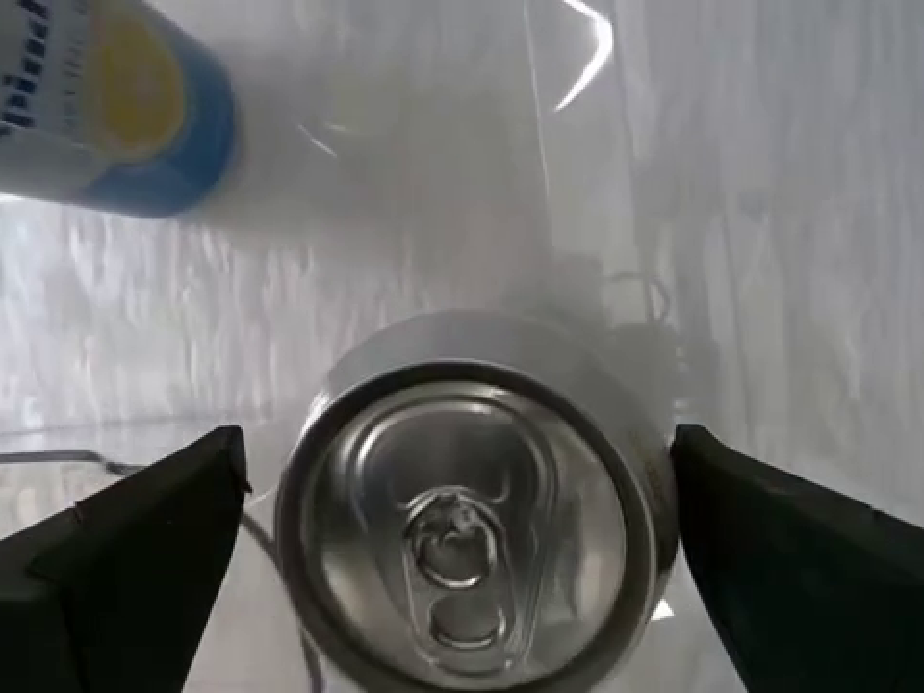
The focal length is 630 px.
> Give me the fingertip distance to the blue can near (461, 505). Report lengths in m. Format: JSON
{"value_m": 0.017}
